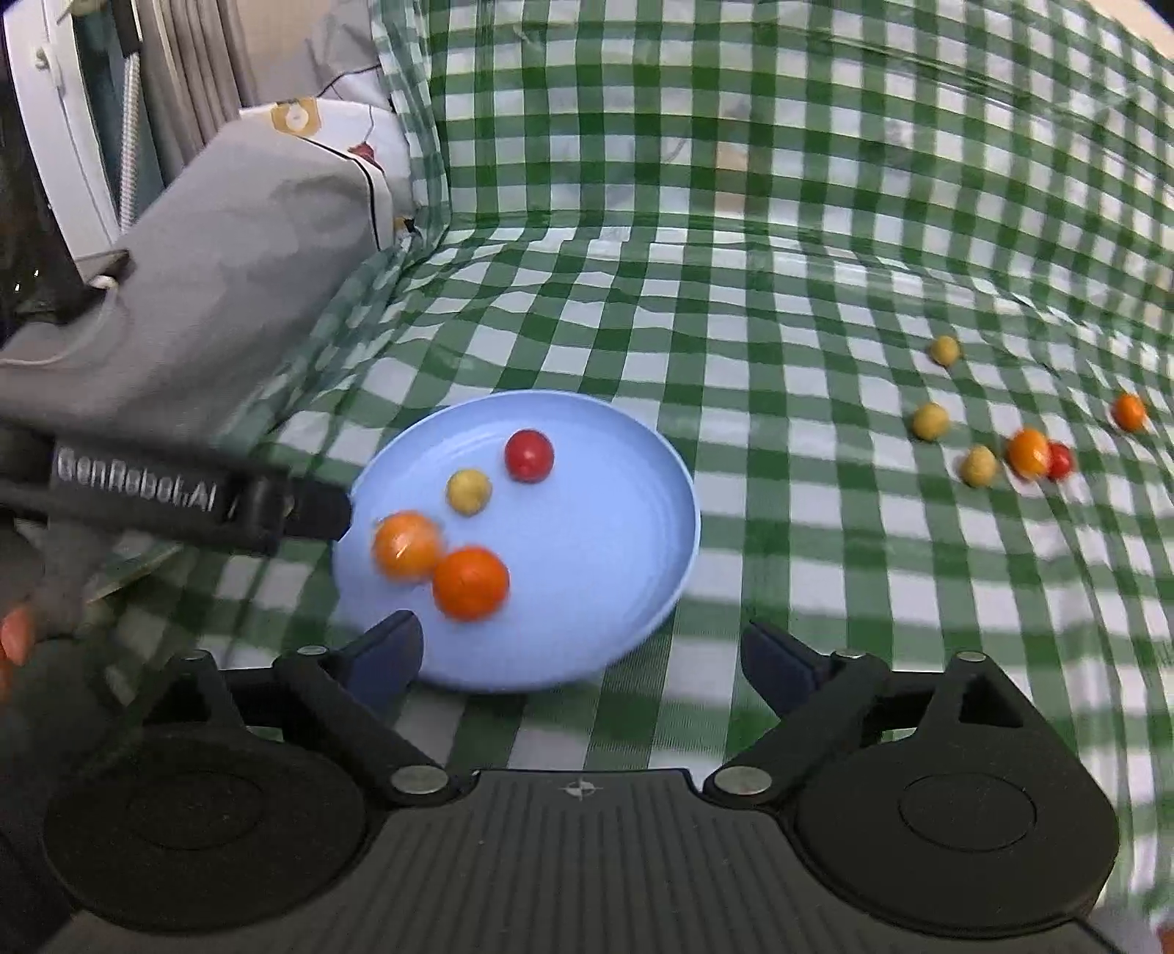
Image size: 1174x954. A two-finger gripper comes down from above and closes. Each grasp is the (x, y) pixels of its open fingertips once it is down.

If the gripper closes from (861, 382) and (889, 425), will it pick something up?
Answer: No

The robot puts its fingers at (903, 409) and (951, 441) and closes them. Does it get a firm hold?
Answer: Yes

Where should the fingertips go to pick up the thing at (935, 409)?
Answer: [[900, 409], [955, 443]]

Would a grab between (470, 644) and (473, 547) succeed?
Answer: Yes

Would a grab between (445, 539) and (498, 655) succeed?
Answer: No

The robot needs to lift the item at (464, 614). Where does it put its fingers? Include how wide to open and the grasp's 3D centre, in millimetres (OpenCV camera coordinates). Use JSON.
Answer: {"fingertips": [[445, 646], [498, 542]], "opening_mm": 64, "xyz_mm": [-56, 51, 272]}

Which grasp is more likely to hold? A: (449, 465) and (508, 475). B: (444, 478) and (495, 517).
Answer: B

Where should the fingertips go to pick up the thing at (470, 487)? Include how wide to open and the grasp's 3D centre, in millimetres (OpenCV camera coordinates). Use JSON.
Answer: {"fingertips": [[438, 499], [502, 488]], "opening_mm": 38, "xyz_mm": [-66, 2, 316]}

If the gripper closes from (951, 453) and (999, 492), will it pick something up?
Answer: Yes

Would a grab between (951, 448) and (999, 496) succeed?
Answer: Yes

